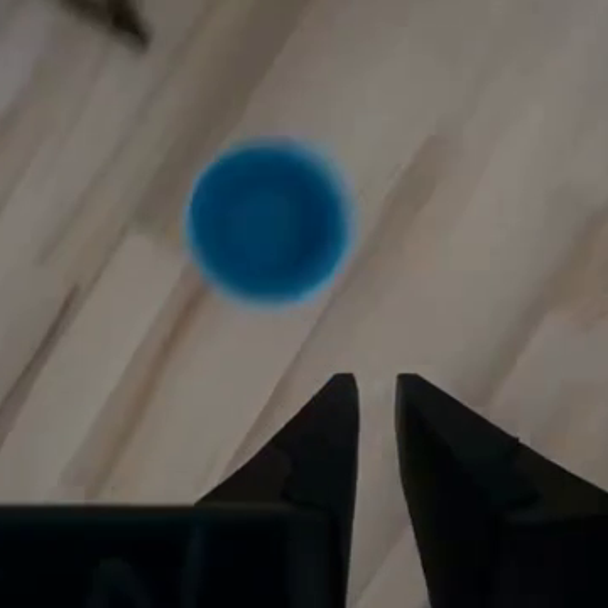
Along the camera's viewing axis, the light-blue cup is 28.8 cm out.
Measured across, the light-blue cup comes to 8.0 cm.
